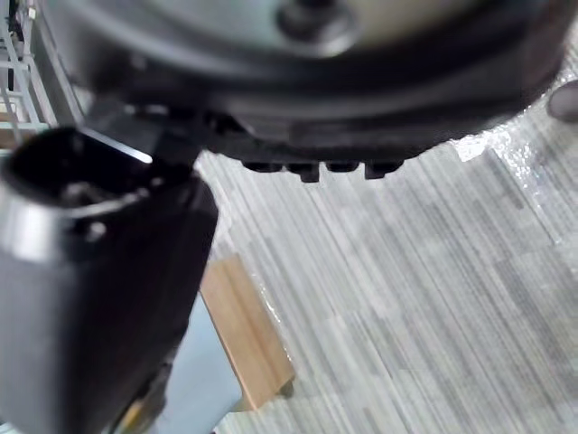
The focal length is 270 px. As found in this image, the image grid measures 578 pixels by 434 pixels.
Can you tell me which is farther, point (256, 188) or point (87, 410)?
point (256, 188)

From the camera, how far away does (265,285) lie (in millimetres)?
1203

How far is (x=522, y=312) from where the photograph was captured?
61.2cm

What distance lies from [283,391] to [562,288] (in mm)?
1114

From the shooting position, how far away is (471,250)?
2.108ft

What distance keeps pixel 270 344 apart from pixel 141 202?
118.0 cm

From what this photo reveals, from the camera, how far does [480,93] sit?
49 mm

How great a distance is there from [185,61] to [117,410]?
0.09m

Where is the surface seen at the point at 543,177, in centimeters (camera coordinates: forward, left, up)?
(52.2, -48.1, 8.6)

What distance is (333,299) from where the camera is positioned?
38.08 inches

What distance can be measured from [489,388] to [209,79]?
3.152ft

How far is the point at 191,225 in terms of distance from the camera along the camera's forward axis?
2.63 inches

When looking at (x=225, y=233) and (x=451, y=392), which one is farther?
(x=225, y=233)

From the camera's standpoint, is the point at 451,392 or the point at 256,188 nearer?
the point at 451,392

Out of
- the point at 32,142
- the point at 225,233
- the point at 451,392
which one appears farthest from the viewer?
the point at 225,233

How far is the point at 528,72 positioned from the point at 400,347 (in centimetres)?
94.6

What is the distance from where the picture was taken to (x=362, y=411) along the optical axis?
103.6 cm

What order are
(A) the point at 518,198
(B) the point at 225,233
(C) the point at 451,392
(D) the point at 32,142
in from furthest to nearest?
1. (B) the point at 225,233
2. (C) the point at 451,392
3. (A) the point at 518,198
4. (D) the point at 32,142

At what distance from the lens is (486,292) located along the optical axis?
648mm

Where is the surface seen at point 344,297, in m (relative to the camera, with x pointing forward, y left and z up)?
(0.933, -0.171, -0.258)

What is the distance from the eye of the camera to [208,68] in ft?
0.15

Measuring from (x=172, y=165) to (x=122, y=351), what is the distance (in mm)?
44

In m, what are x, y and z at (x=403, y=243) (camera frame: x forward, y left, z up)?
(0.745, -0.297, -0.060)
